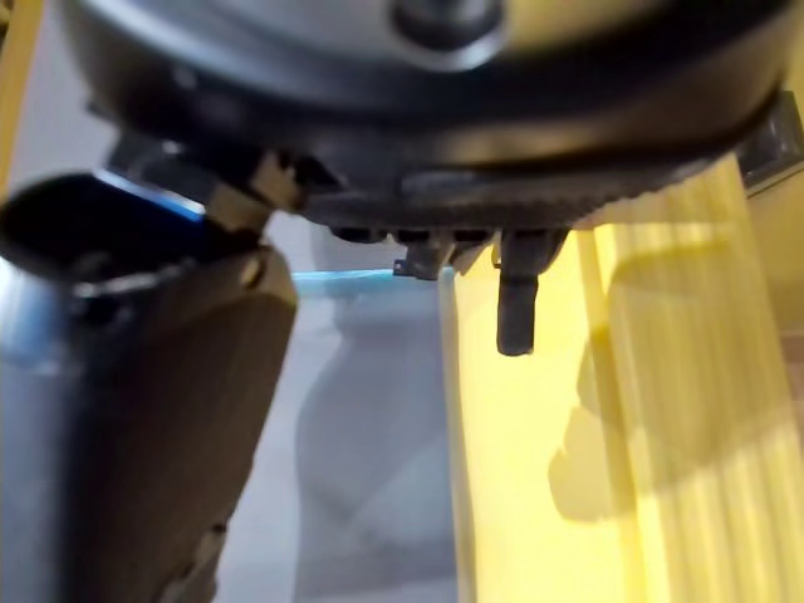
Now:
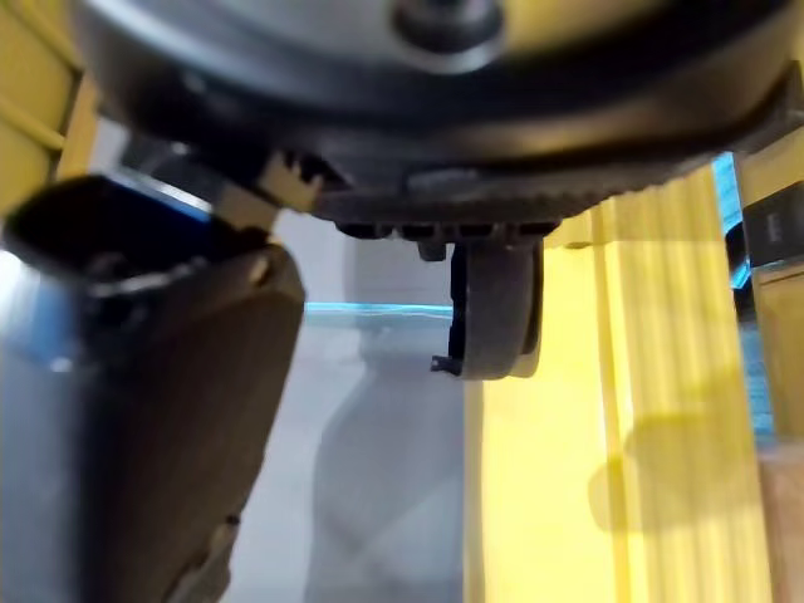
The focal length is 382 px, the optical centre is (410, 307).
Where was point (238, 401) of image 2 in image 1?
on the gripper
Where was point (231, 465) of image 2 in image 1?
on the gripper
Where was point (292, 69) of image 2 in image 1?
moved
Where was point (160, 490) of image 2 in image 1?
on the gripper
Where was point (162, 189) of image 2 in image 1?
moved
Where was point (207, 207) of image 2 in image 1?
moved
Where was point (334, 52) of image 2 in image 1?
moved
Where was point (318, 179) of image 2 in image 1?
on the gripper
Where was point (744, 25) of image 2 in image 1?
on the gripper
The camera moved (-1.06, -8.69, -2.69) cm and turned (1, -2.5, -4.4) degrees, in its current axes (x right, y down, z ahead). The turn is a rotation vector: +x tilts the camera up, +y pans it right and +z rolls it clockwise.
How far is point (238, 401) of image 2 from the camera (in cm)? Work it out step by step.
In image 1: it moves with the camera, so can't triangulate
Estimated depth ≈ 6.5 cm
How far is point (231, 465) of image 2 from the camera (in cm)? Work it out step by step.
In image 1: it moves with the camera, so can't triangulate
Estimated depth ≈ 7.0 cm
